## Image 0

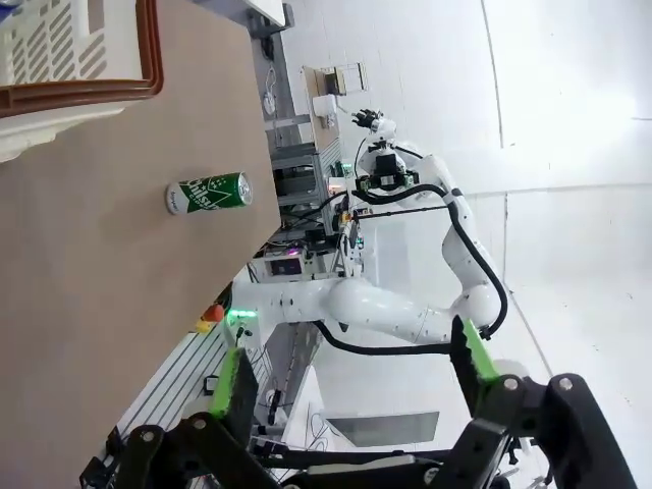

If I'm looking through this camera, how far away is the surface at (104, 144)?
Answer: 40.6 cm.
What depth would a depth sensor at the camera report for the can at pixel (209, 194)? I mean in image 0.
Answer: 53.1 cm.
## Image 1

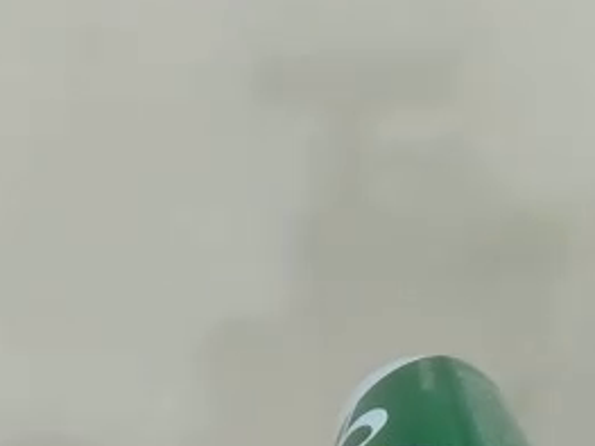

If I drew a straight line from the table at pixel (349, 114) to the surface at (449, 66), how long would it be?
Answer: 4.8 cm.
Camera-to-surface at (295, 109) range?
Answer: 34.4 cm.
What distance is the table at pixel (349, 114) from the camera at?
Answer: 34.5 cm.
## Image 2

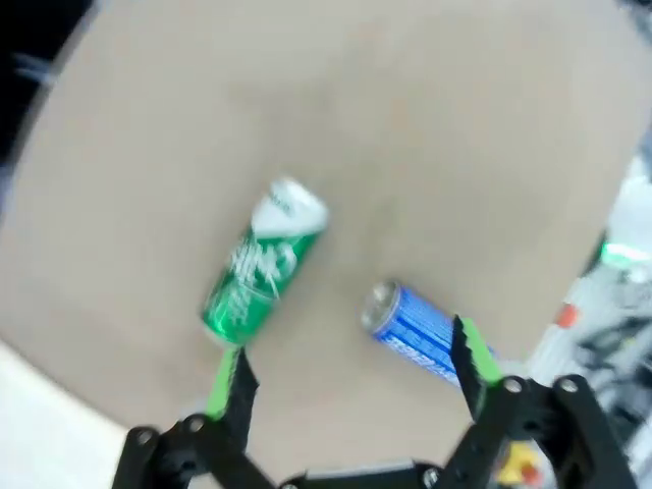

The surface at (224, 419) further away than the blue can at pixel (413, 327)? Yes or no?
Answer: No.
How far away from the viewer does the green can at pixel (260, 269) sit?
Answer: 27.3 cm.
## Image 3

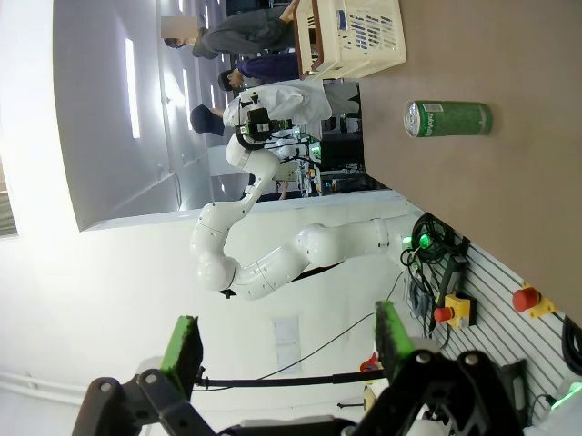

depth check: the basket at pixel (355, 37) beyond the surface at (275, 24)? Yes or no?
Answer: No.
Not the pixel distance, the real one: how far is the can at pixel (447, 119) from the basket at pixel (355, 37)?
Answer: 34.7 cm.
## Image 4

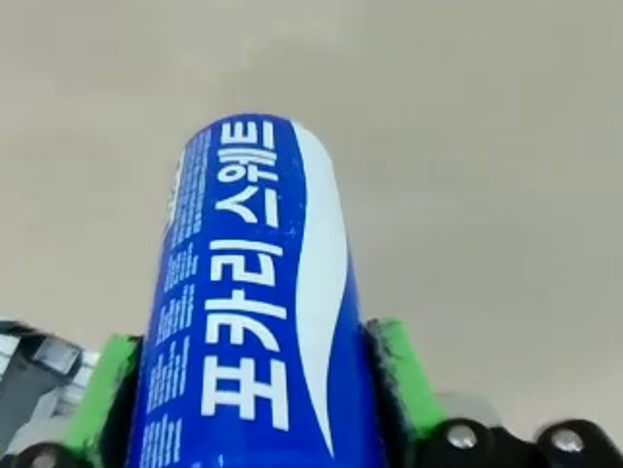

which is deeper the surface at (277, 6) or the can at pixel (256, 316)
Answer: The surface at (277, 6).
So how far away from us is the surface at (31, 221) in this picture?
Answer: 32.6 cm.
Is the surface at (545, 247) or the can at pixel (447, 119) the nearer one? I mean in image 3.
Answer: The surface at (545, 247).
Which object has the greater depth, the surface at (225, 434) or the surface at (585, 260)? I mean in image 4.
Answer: The surface at (585, 260).
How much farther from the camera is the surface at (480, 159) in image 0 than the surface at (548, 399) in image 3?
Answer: 345.8 cm.
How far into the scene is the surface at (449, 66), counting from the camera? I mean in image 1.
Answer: 34.6 cm.
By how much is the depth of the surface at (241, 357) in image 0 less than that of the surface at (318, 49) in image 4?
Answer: 14.3 cm.
